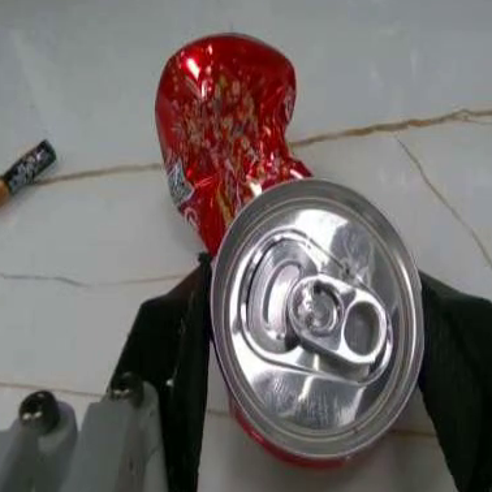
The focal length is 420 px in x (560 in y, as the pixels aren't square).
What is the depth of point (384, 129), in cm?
19.2
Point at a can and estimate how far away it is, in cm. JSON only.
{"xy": [314, 300], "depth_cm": 10.9}
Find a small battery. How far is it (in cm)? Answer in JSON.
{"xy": [37, 160], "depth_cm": 22.9}
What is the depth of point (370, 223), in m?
0.116
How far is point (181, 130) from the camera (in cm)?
15.5
